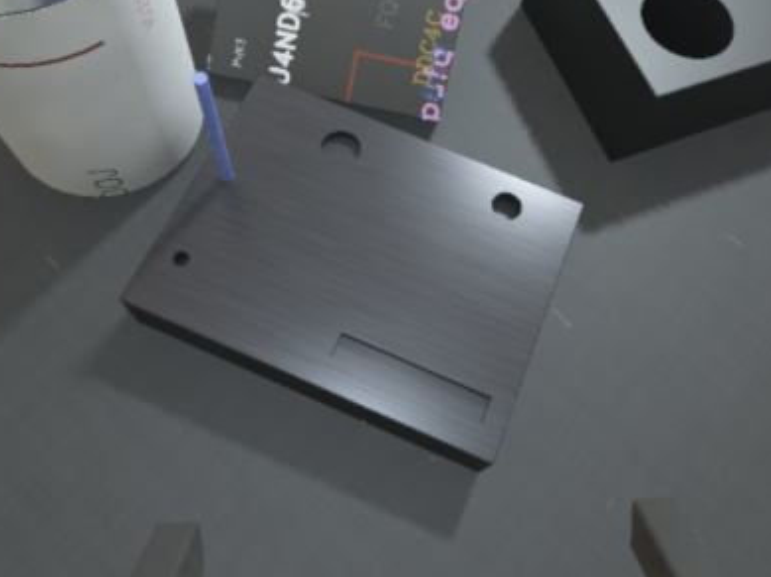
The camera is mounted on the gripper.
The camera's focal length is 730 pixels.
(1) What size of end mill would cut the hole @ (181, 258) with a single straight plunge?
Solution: 0.2 inches.
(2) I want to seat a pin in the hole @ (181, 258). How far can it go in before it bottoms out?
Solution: 0.3 inches.
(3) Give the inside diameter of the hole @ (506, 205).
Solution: 0.5 inches.
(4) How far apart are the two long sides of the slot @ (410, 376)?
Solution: 0.4 inches.
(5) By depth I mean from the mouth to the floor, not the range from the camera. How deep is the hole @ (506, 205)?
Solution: 0.3 inches.
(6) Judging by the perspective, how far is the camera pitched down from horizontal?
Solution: 70°.
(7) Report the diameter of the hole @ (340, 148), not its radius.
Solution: 0.6 inches.
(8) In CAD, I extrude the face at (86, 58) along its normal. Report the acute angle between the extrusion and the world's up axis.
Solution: 90°.
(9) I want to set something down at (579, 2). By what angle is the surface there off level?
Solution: 90°.
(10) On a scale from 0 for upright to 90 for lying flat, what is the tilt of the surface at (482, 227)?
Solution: 90°.
